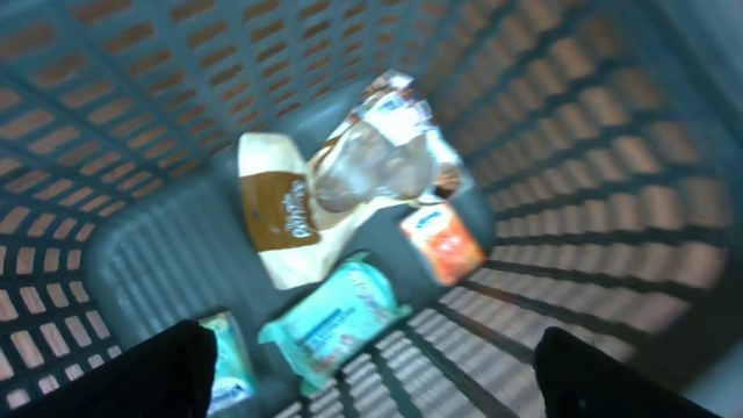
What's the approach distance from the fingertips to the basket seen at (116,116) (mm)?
165 mm more.
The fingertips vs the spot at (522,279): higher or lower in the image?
The fingertips are lower in the image.
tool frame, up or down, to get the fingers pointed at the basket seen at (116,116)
The gripper should go up.
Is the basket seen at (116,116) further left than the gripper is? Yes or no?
Yes.
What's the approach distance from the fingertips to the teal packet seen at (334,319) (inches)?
Close to 7.5 in.
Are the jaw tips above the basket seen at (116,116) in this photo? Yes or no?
No.
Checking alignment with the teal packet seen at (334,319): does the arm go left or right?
Left, as far as I can tell.
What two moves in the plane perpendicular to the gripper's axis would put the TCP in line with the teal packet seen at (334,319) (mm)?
You'd move 34 mm left and 165 mm down.
